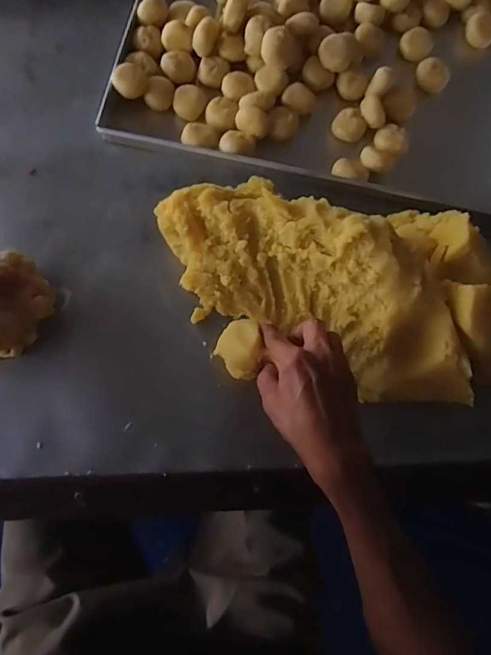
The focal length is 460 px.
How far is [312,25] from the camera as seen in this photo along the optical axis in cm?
58.9

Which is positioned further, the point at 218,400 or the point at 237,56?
the point at 237,56

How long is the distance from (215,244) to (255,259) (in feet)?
0.143

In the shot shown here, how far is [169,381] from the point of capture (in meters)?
0.487

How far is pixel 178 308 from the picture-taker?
20.06 inches

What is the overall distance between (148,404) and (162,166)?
282mm

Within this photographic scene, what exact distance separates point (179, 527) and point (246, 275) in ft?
1.201

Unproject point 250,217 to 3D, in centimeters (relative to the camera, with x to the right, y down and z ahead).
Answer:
(0.5, -10.9, 47.0)

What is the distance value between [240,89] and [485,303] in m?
0.374

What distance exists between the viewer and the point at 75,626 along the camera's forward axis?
1.585ft

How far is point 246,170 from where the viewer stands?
544 mm

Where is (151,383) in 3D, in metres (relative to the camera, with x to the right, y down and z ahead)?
(-0.099, 0.060, 0.487)

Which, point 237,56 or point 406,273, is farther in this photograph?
point 237,56

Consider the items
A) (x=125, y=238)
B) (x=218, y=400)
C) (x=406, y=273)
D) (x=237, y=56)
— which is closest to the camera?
(x=406, y=273)

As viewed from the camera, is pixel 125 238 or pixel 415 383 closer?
pixel 415 383

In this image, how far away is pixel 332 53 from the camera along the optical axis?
574 millimetres

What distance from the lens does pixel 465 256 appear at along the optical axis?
0.454 meters

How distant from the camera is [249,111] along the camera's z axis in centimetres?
54.4

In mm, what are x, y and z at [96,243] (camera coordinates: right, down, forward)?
(-167, -94, 525)

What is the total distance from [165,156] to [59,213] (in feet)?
0.461

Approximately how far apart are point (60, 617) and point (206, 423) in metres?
0.273

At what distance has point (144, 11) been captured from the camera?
587mm

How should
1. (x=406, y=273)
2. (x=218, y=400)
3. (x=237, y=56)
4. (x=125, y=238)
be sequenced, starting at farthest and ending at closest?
(x=237, y=56)
(x=125, y=238)
(x=218, y=400)
(x=406, y=273)
